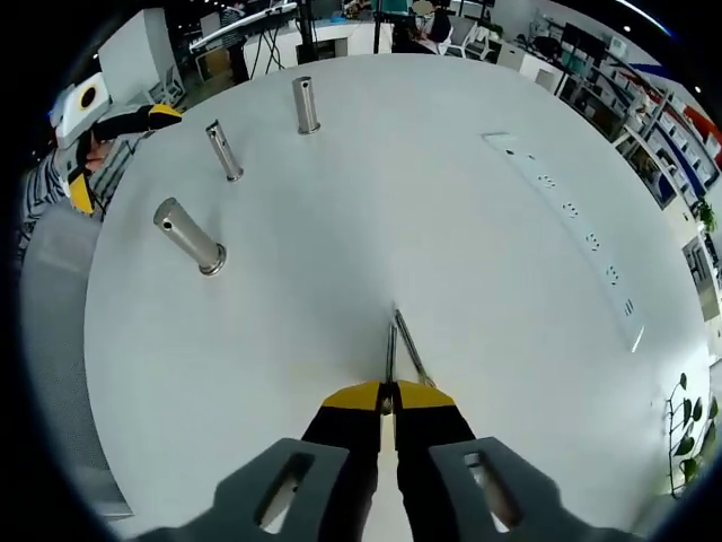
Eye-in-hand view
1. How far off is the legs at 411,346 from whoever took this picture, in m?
About 0.131 meters.
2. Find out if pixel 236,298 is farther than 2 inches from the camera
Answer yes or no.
yes
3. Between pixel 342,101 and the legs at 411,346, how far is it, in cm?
My estimate is 30.9 centimeters.
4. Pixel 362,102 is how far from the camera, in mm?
254 millimeters, roughly.
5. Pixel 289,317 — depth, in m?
0.136 meters.
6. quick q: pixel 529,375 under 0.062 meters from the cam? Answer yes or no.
no
